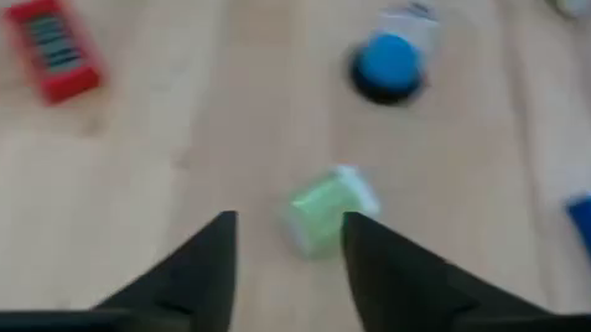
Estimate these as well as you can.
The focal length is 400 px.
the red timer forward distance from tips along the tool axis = 133 mm
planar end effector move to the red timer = Left: 125 mm, up: 47 mm
